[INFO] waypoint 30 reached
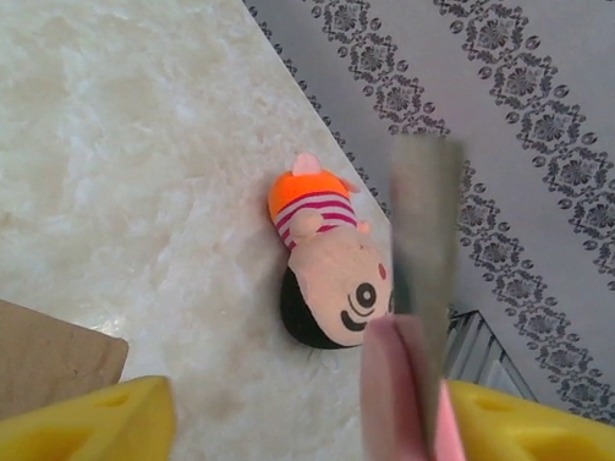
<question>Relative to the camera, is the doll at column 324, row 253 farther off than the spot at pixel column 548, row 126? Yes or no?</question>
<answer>no</answer>
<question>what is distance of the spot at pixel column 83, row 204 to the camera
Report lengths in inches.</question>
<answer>approx. 14.3 in</answer>
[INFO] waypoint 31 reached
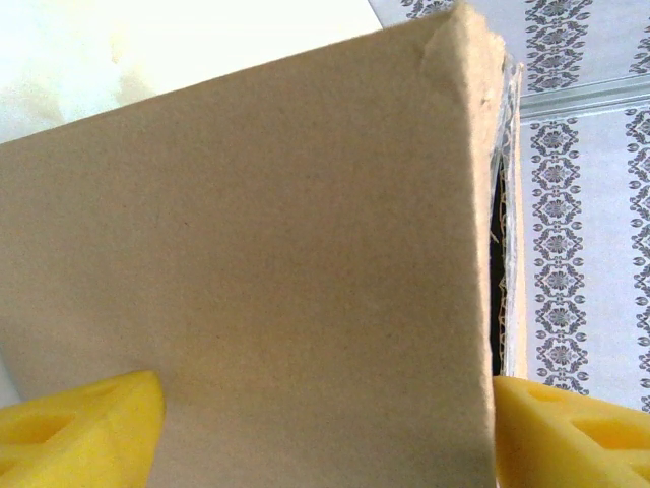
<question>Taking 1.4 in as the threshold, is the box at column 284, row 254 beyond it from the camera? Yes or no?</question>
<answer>yes</answer>
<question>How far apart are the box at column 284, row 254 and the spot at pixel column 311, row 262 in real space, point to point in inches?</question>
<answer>approx. 0.2 in</answer>
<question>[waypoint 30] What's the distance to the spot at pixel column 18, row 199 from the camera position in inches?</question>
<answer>approx. 13.1 in</answer>
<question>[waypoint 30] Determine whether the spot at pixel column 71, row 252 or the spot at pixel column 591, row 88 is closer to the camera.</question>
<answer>the spot at pixel column 71, row 252</answer>
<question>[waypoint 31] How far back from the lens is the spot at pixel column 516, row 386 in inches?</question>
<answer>approx. 3.3 in</answer>
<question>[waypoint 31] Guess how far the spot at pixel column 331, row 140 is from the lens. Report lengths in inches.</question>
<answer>approx. 2.5 in</answer>
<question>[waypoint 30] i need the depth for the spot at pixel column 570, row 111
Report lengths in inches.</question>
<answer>approx. 20.2 in</answer>
